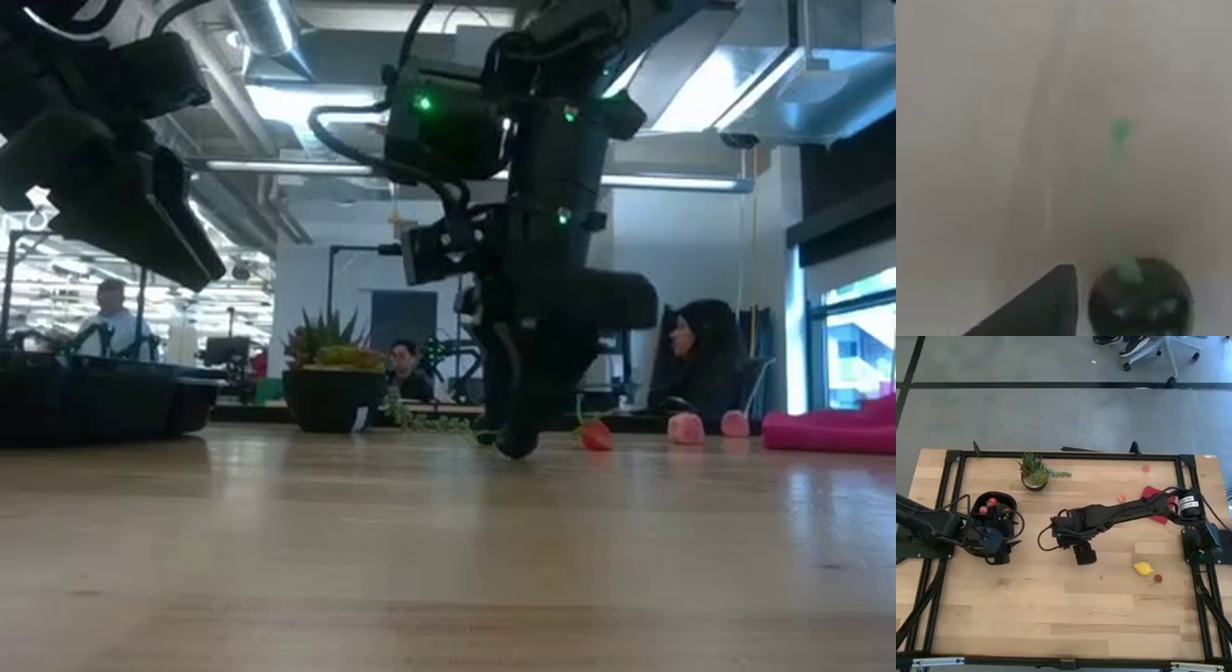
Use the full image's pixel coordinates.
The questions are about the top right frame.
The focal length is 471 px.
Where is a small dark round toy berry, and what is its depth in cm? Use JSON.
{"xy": [1140, 312], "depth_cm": 10.2}
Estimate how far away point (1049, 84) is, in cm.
10.5
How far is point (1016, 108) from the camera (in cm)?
10.5
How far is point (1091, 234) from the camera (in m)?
0.113
